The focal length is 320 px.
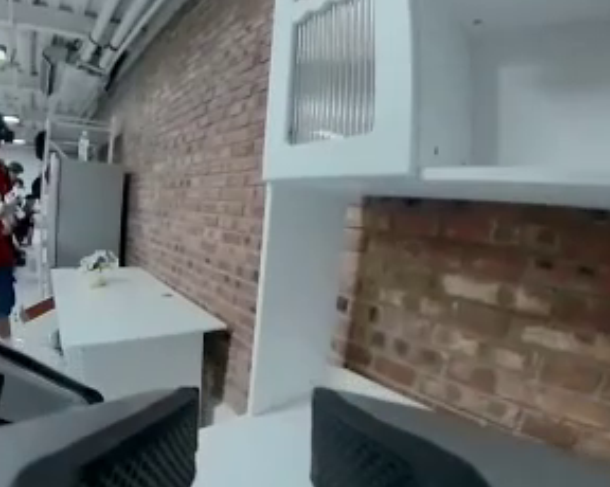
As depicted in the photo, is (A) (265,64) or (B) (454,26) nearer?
(B) (454,26)

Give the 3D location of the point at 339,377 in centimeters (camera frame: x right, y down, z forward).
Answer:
(9.0, 32.4, 75.1)

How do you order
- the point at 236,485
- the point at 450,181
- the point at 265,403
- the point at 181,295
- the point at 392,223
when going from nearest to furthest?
the point at 450,181 → the point at 236,485 → the point at 265,403 → the point at 392,223 → the point at 181,295

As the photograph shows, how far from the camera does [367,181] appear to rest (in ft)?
1.56

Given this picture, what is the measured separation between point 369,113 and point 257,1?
1.08 meters

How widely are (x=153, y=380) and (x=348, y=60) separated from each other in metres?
1.14

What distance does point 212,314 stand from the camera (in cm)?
132.1

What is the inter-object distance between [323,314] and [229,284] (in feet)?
1.91

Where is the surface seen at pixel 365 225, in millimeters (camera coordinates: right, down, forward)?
(151, -44, 804)

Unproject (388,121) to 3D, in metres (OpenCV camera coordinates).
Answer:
(0.111, -0.156, 0.402)

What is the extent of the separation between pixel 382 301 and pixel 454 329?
18.1 centimetres

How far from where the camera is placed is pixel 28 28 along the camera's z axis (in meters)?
1.75

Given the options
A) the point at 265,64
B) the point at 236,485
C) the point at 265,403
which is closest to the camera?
the point at 236,485

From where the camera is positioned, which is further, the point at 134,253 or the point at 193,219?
the point at 134,253

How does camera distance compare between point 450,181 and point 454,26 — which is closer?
point 450,181

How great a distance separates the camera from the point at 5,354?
15.8cm

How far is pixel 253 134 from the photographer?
112.1 centimetres

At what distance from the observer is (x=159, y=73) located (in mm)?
1825

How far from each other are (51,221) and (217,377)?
66.22 inches

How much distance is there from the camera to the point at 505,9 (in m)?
0.43

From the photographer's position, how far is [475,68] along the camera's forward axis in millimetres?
537

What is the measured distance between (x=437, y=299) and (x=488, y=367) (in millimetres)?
172

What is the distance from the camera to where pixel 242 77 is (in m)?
1.17
